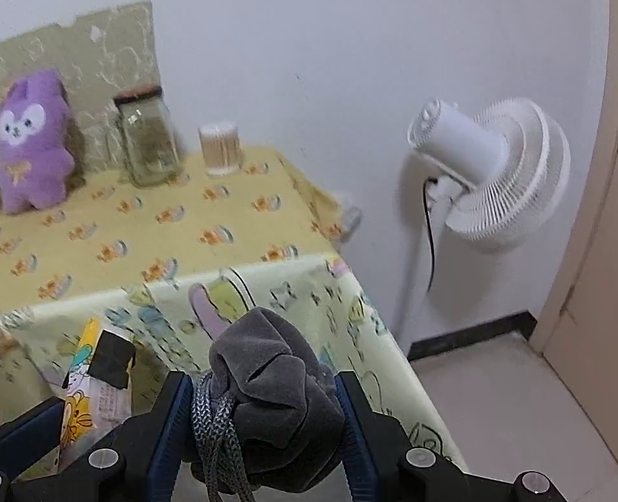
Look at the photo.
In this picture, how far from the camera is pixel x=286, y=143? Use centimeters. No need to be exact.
70 centimeters
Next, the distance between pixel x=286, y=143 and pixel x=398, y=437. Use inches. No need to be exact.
26 inches
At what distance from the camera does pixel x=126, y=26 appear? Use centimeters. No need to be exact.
51 centimeters
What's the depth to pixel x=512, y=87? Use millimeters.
749 millimeters
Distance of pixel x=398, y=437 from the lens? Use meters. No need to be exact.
0.09 meters
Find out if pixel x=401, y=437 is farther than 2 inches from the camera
Yes
